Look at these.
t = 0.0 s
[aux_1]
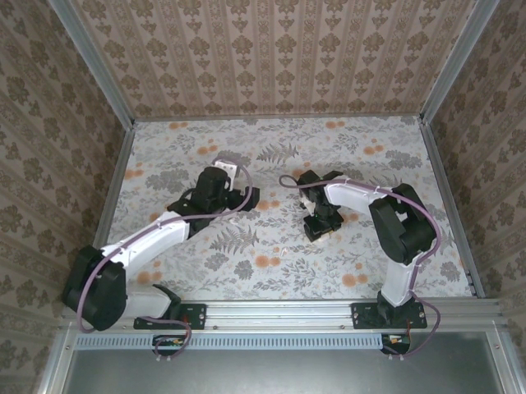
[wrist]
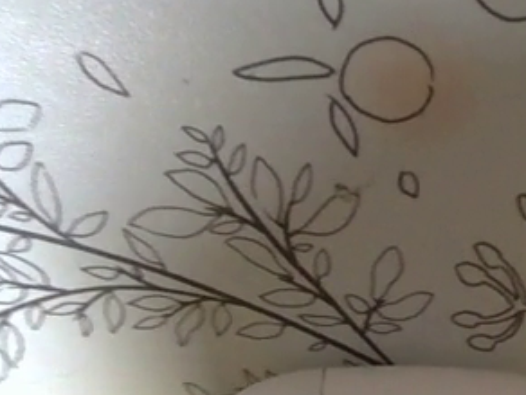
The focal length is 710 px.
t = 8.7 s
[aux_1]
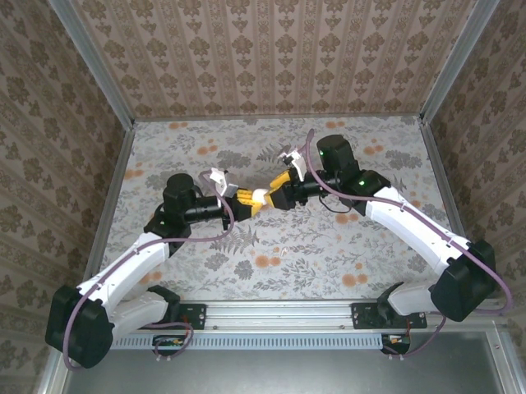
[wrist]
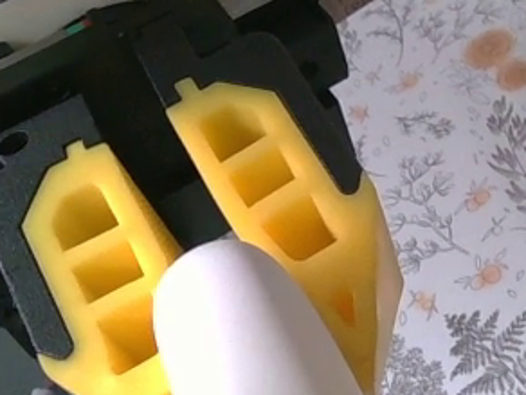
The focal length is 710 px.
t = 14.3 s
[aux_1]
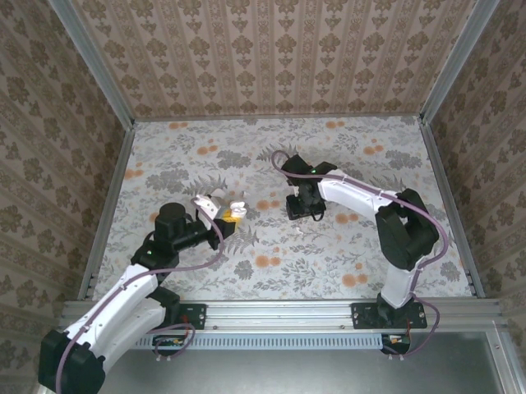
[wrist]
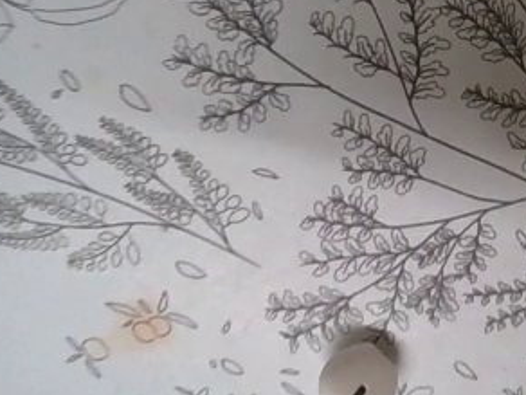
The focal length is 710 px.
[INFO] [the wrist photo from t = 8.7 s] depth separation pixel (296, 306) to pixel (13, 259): 3.7 cm.
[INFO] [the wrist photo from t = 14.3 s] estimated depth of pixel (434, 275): 13.9 cm.
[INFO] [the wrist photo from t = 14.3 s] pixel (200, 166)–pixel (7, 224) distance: 4.5 cm.
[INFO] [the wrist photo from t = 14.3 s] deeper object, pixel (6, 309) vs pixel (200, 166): Pixel (6, 309).
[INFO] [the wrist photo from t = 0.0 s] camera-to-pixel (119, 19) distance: 6.8 cm.
